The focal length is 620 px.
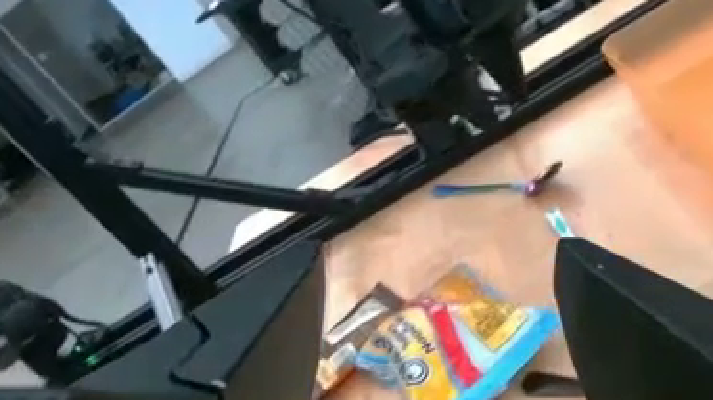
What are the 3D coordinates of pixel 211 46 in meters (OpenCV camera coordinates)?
(-1.312, -1.402, 5.581)

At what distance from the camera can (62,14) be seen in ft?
17.44

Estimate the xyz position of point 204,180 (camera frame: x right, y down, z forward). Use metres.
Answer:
(-0.173, -0.023, 0.710)

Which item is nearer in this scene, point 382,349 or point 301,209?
point 382,349

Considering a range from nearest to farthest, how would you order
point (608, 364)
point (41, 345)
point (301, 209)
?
point (608, 364) < point (301, 209) < point (41, 345)

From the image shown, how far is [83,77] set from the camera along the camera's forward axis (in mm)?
5546

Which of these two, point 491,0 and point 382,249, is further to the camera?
point 382,249

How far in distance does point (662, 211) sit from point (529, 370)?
159 millimetres

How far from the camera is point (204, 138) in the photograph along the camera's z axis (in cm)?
487.4

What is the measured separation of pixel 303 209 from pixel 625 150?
1.168 ft

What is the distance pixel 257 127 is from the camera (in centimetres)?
436.1

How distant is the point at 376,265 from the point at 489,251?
13.7 centimetres

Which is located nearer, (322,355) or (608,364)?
(608,364)

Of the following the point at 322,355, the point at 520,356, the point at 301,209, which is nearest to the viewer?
the point at 520,356

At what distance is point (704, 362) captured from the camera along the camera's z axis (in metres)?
0.06

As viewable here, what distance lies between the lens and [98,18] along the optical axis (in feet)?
17.58

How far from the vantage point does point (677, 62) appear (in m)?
0.57

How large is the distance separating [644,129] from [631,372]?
52.0 centimetres

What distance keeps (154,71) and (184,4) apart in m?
0.67

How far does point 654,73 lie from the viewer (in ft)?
1.88

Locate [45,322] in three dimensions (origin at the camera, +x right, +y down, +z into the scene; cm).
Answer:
(-41.6, 16.2, 85.1)

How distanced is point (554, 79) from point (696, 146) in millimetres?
225

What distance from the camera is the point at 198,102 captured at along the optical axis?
5.58 metres
